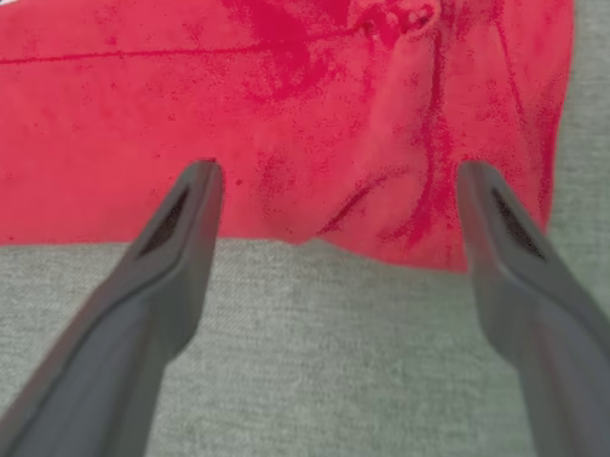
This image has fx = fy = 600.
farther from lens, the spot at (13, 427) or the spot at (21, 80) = the spot at (21, 80)
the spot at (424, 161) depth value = 13.4 centimeters
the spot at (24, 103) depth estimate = 16.4 centimeters
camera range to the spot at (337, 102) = 14.1 centimeters
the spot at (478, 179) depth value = 10.0 centimeters
